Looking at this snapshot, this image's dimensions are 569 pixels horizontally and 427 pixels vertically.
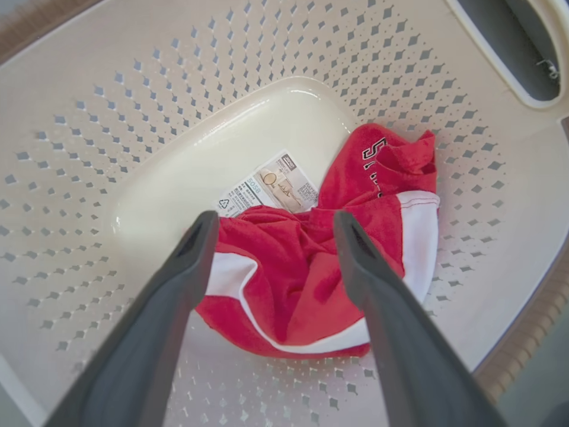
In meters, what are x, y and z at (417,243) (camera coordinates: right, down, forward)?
(0.091, 0.020, 0.202)

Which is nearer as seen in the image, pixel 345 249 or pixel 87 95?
pixel 345 249

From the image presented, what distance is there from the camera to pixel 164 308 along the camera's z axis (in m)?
0.068

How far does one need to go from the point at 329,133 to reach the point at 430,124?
0.292 feet

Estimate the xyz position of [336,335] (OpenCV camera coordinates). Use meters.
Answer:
(0.027, 0.064, 0.154)

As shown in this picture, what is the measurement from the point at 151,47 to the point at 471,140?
0.210 meters

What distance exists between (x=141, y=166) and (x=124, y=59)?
95mm

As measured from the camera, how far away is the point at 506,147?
18.5 cm

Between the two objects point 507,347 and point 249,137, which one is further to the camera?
point 249,137

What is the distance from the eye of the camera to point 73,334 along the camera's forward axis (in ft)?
0.450

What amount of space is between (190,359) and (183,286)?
6.67 inches

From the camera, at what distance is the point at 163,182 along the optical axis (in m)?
0.237

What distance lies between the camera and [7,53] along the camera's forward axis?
0.095 m

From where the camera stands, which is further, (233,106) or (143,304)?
(233,106)

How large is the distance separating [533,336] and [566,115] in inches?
4.64

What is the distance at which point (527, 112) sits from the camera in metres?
0.169

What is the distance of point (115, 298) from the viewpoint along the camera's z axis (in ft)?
0.620

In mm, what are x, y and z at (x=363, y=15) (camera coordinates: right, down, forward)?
(54, -134, 191)

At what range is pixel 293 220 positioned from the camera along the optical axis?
207mm

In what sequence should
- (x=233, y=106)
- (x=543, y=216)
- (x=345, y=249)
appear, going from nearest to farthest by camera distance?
(x=345, y=249) → (x=543, y=216) → (x=233, y=106)

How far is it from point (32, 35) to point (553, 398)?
530 mm

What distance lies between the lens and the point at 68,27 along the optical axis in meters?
0.104

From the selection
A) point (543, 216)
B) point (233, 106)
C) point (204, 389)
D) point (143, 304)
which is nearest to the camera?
point (143, 304)
